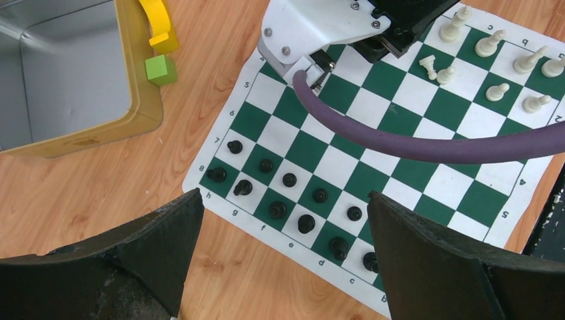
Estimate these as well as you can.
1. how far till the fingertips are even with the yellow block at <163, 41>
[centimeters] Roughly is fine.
24 centimeters
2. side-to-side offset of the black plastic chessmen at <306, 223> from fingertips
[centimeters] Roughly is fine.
right 2 centimeters
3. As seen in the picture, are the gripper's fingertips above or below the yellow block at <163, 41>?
below
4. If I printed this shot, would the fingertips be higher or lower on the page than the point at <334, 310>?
higher
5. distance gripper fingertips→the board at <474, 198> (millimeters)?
243 millimeters
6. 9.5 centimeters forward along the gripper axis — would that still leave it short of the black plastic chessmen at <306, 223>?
no
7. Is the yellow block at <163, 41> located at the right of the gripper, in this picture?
no
